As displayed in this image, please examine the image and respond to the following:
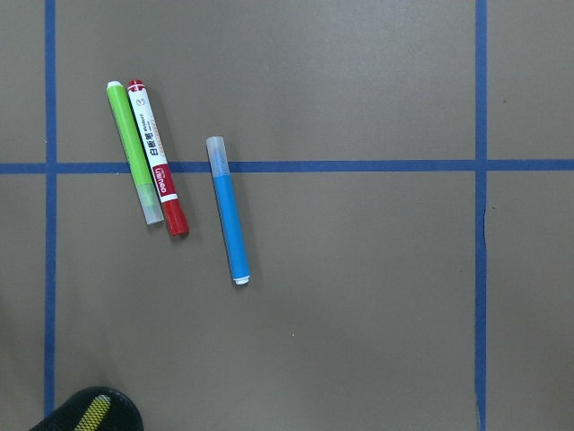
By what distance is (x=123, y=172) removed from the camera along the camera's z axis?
15.16 inches

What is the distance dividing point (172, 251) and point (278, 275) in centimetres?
10.0

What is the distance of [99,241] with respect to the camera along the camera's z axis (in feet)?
1.26

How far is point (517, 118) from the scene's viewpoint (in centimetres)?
36.9

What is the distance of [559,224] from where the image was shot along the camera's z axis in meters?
0.37

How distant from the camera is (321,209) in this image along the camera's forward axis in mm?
376

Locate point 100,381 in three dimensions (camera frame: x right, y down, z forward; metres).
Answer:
(-0.173, 0.155, 0.383)

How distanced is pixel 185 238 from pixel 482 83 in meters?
0.30

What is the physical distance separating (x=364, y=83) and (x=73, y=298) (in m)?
0.33

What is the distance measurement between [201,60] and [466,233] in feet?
0.95

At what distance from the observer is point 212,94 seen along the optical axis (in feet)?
1.25

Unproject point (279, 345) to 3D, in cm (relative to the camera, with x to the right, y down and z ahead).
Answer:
(-0.7, 11.9, 37.7)

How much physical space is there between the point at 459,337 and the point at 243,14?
352 millimetres

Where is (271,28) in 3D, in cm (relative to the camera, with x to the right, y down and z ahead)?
(-1.5, -17.0, 37.9)

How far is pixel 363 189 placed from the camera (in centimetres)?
37.5

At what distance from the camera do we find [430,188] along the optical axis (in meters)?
0.37

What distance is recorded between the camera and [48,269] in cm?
38.6

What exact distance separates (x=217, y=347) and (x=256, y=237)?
0.351ft
